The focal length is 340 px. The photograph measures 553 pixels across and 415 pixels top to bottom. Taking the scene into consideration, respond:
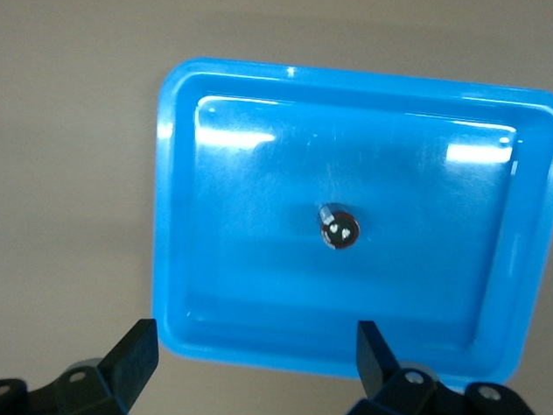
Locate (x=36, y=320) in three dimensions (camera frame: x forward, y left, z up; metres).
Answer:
(0.349, 0.249, -0.117)

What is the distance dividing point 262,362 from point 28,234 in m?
0.261

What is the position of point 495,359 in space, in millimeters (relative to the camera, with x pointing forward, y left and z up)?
(308, -203, -140)

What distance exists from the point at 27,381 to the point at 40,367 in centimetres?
2.4

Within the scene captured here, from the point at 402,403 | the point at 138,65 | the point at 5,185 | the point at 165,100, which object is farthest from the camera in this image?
the point at 5,185

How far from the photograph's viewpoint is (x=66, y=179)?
0.322 metres

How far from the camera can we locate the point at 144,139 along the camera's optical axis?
1.027ft

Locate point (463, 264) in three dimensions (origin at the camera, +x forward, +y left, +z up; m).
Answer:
(0.320, -0.178, -0.055)

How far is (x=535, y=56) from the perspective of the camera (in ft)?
0.943

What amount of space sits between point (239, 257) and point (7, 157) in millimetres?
239

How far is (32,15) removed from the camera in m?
0.298

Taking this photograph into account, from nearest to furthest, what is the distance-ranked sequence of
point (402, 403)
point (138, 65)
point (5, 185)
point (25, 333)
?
point (402, 403), point (138, 65), point (5, 185), point (25, 333)

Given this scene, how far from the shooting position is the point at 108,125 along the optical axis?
1.024 ft

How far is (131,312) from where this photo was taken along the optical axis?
344 mm

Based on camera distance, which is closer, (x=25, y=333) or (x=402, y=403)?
(x=402, y=403)

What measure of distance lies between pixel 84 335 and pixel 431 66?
1.395 ft

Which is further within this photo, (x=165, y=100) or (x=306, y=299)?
(x=306, y=299)

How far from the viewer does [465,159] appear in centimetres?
30.4

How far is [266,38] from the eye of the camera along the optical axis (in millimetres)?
294

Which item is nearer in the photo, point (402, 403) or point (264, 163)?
point (402, 403)

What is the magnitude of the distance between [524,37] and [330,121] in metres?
0.176

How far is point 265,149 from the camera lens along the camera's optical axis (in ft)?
1.017

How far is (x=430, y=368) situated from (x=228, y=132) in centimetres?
29.1
